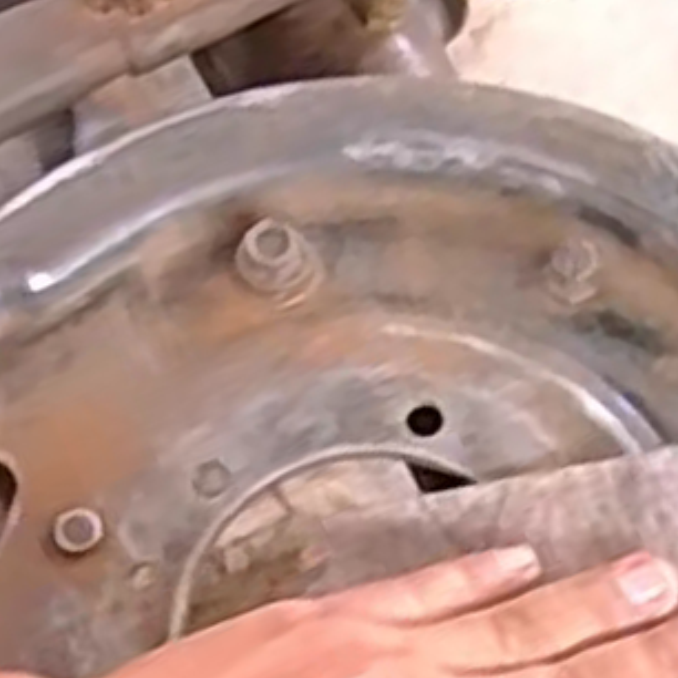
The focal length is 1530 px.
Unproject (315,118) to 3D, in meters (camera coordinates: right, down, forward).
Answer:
(-0.006, -0.060, 0.422)

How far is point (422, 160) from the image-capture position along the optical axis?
1.366ft

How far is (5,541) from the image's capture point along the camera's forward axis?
393mm

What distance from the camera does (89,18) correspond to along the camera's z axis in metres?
0.450

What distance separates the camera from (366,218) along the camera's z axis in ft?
1.394

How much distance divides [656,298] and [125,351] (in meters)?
0.143

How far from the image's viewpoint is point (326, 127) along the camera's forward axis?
0.421 m

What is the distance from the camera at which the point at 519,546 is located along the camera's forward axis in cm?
38.0

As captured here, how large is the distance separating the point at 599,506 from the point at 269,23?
0.629 ft

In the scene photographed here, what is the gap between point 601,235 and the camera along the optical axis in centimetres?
40.8

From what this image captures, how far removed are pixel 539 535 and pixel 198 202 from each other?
13.1 cm

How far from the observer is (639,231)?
40.3 centimetres

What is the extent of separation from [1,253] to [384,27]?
0.471 ft

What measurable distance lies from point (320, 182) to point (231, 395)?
6.5 cm

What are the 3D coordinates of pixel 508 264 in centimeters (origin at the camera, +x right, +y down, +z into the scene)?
(4.6, -2.0, 41.4)

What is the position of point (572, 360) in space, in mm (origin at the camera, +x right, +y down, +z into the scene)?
(62, 6, 404)

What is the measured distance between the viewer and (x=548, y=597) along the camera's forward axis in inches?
14.40

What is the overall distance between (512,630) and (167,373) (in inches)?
4.60
